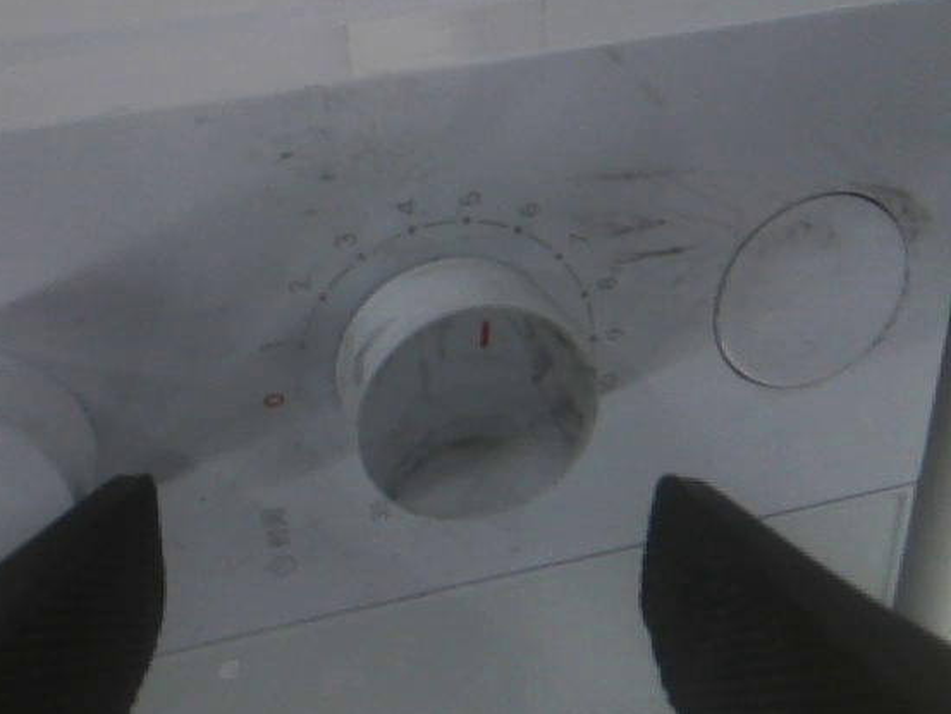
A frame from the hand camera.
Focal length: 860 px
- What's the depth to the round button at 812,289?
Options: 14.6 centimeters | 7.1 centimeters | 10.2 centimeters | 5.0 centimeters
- 14.6 centimeters
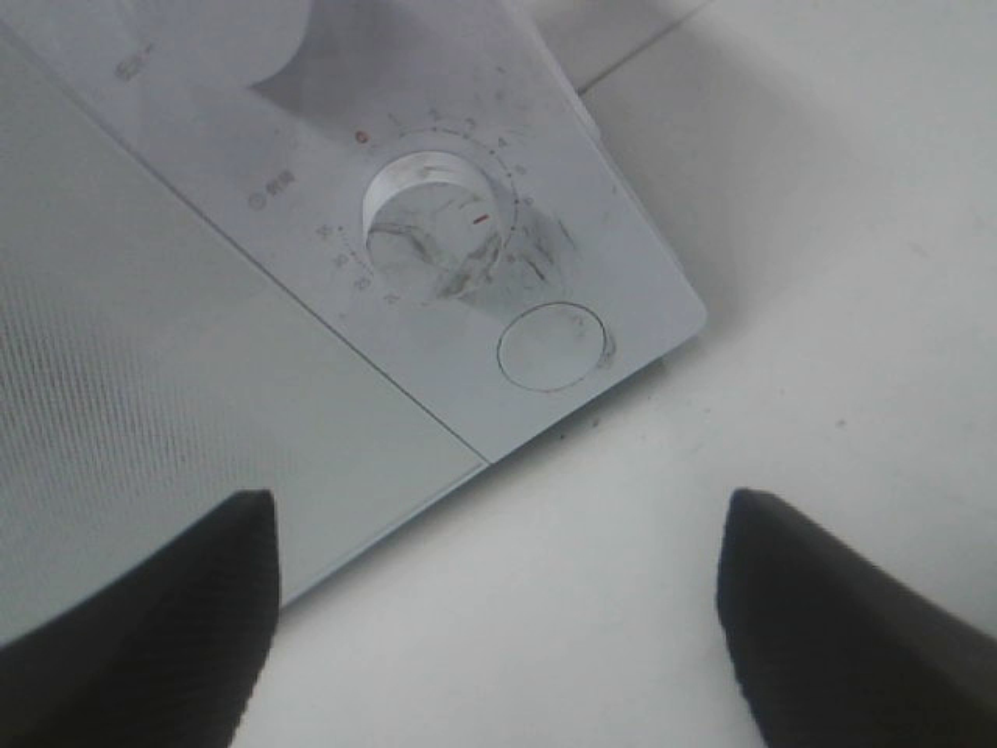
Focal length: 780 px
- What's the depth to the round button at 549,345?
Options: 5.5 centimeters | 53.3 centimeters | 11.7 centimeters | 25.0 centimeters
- 25.0 centimeters
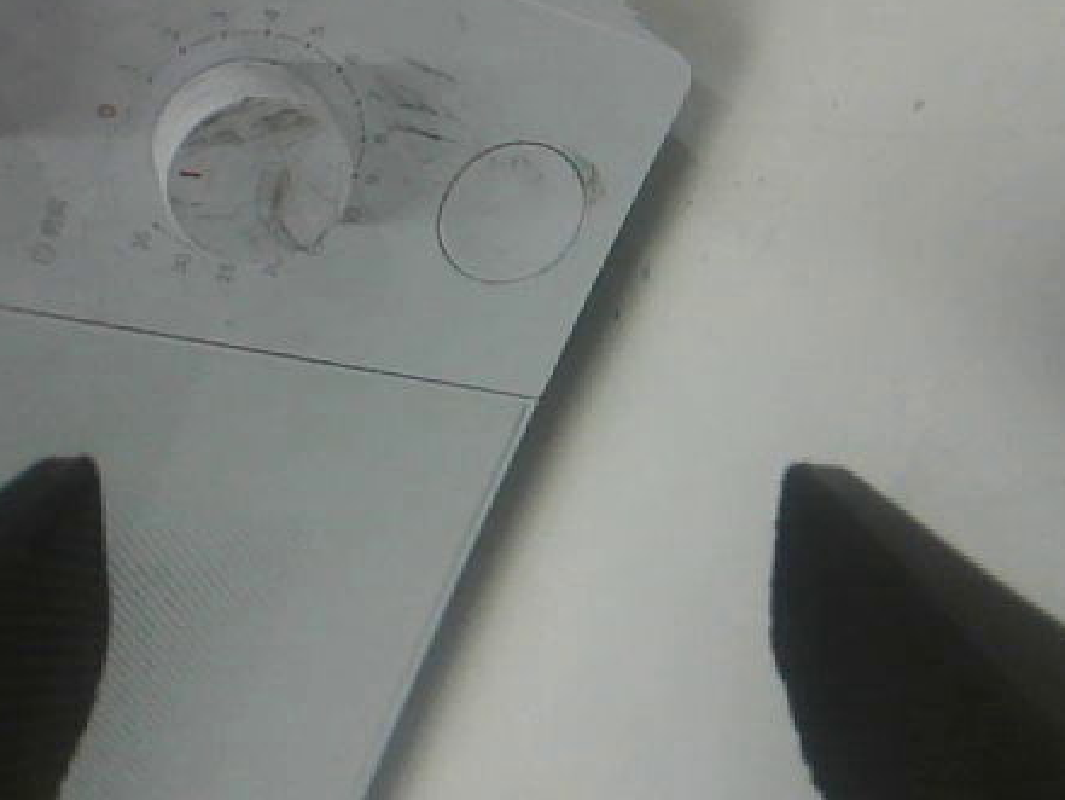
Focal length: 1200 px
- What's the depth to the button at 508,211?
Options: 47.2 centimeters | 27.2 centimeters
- 27.2 centimeters
